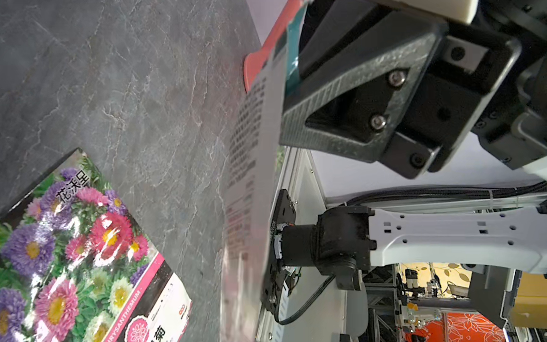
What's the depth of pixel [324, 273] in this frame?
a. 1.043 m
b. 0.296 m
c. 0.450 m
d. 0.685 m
c
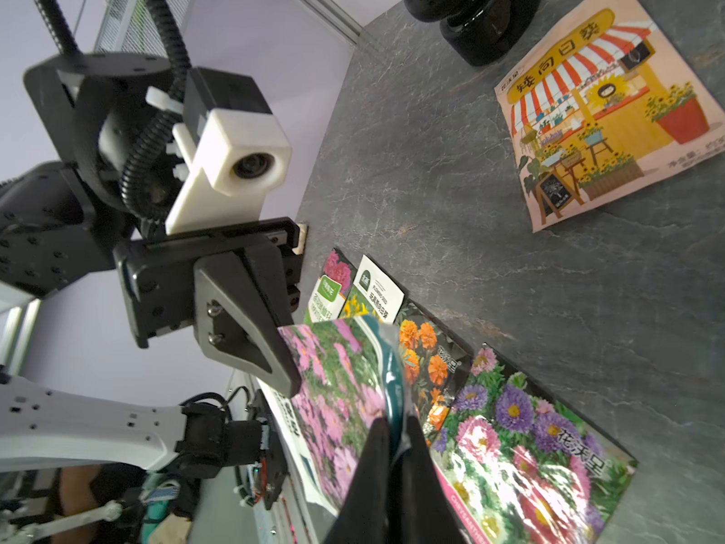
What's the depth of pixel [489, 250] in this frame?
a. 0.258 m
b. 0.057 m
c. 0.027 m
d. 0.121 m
a
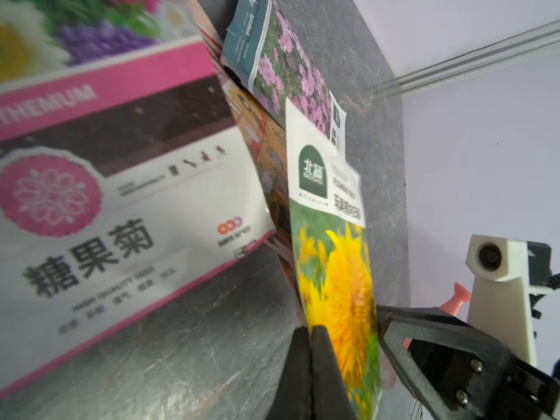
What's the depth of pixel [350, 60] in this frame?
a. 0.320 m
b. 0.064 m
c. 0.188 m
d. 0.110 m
a
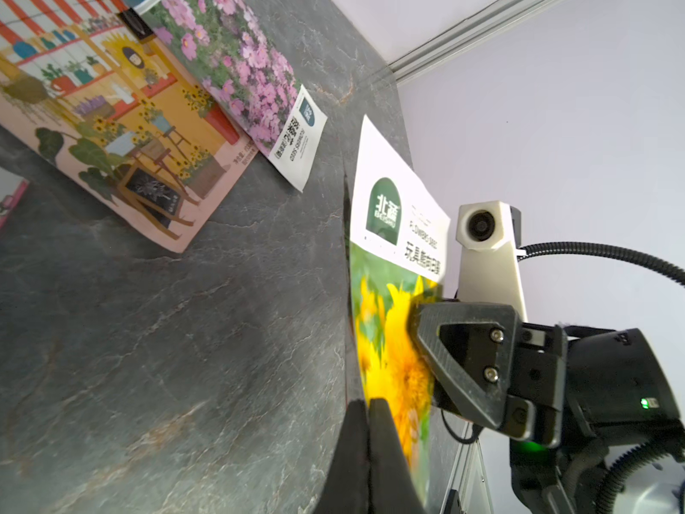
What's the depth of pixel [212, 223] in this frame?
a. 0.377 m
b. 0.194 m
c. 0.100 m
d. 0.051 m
b
